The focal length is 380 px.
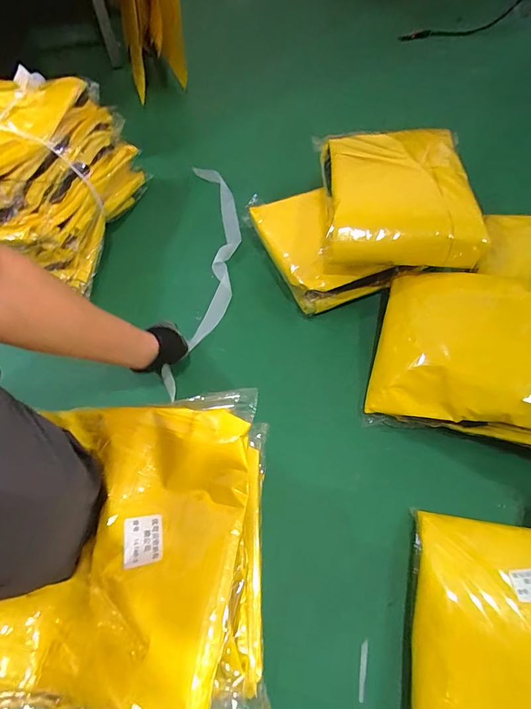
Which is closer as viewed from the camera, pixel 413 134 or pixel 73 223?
pixel 73 223

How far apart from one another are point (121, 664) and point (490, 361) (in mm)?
530

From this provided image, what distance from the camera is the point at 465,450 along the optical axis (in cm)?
57.1

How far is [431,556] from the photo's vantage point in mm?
472

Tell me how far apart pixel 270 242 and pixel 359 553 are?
0.524 m

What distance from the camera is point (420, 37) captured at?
1.207 metres

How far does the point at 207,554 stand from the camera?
310mm

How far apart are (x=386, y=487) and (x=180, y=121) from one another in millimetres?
1161

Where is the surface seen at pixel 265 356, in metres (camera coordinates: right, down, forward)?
(-0.001, 0.003, 0.688)

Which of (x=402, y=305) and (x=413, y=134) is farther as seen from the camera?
(x=413, y=134)

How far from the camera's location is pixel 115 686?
26.3cm

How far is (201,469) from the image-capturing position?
1.139 feet

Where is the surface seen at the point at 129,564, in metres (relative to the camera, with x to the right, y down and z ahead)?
(-0.107, 0.165, 0.301)

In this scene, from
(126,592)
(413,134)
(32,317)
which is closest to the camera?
(126,592)

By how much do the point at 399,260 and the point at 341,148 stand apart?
256 mm

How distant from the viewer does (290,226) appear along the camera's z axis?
2.385 feet

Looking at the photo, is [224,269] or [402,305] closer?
[402,305]

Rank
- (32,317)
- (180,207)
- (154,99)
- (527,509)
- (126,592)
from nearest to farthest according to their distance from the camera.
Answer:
(126,592), (32,317), (527,509), (180,207), (154,99)

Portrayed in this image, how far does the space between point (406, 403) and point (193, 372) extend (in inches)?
13.73

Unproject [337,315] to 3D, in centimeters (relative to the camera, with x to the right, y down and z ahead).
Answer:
(13.3, -7.1, 70.3)

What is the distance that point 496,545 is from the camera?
1.447 ft

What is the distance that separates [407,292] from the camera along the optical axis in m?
0.630

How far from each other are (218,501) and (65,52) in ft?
5.305
